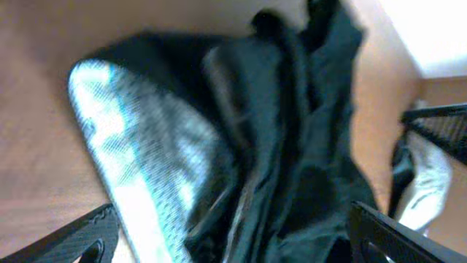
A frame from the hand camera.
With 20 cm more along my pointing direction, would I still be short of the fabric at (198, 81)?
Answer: no
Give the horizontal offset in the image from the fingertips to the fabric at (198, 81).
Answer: I'd say 1.0 in to the left.
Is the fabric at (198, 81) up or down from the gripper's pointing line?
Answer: The gripper should go up.
